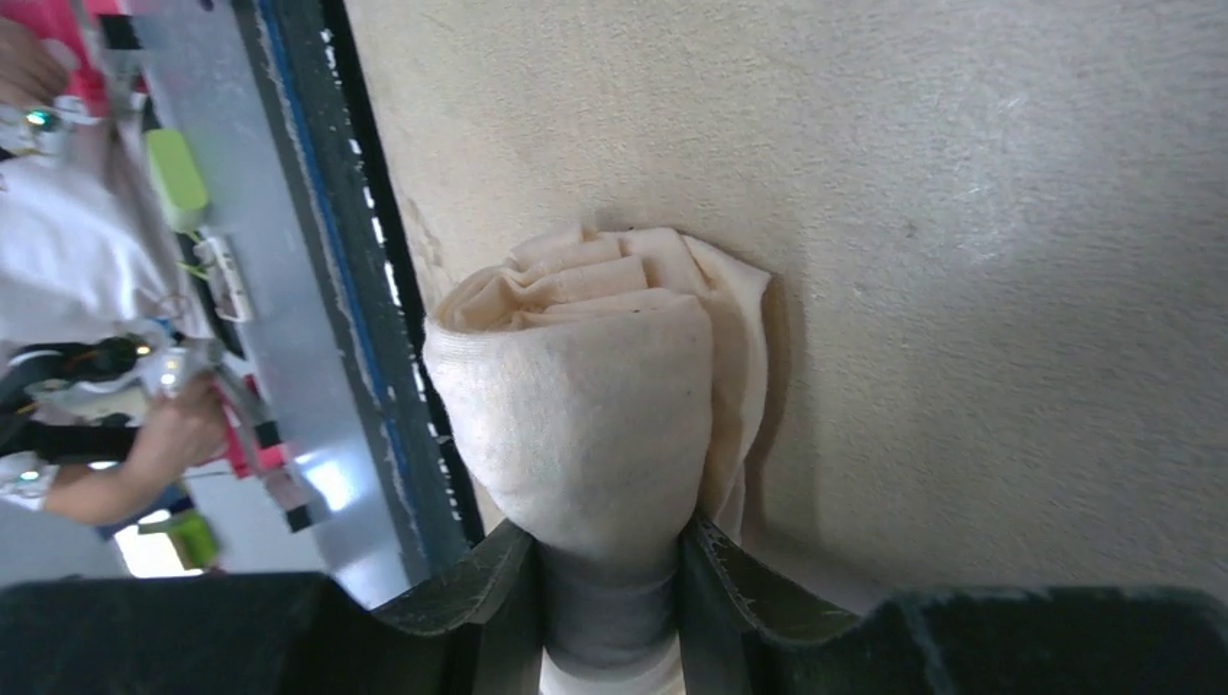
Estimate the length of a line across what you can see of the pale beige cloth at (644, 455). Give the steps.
Actual size: about 5.3 cm
Opposite edges: (461, 453), (743, 457)
Size in the image = sqrt((743 - 461)^2 + (457 - 453)^2) = 282 px
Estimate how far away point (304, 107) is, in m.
0.283
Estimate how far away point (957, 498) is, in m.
0.099
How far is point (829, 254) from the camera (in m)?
0.103
